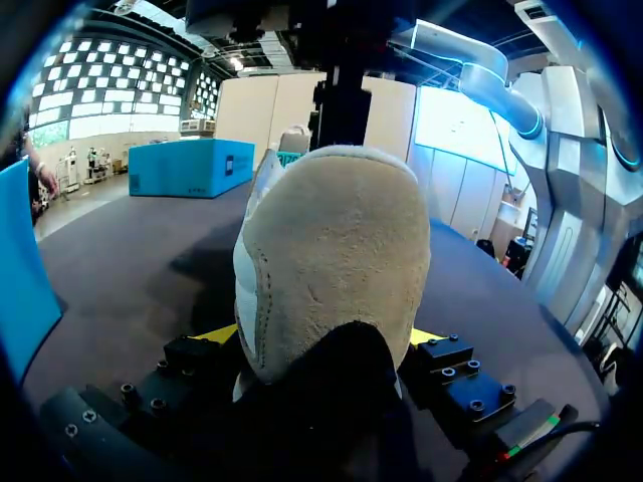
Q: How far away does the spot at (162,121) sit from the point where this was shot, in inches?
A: 135.3
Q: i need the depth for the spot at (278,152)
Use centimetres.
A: 169.3
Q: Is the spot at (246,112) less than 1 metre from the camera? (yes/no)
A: no
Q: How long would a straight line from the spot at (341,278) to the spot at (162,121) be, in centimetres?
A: 597.7
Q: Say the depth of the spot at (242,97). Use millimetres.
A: 2058
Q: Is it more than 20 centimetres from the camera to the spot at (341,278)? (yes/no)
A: no
